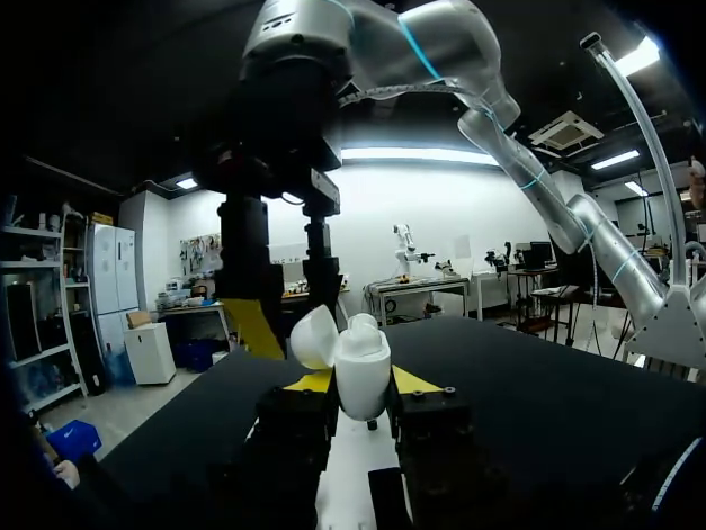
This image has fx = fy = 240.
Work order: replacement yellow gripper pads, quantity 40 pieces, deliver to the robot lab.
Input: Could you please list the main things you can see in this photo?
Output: Robot arms, grippers, white object, black table, shelves, workbenches, ceiling lights
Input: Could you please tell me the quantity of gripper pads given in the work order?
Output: The work order gives a quantity of 40 pieces.
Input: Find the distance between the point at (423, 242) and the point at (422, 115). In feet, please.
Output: 6.3 feet
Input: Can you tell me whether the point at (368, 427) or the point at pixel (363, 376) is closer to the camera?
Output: the point at pixel (363, 376)
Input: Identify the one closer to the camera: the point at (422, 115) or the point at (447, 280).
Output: the point at (447, 280)
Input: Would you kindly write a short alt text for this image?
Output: Robot grippers hold a rounded white object above a black table in a workshop.
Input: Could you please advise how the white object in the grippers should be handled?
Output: Grip it gently and keep it steady.
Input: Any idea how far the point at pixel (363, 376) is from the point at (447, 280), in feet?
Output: 7.9 feet
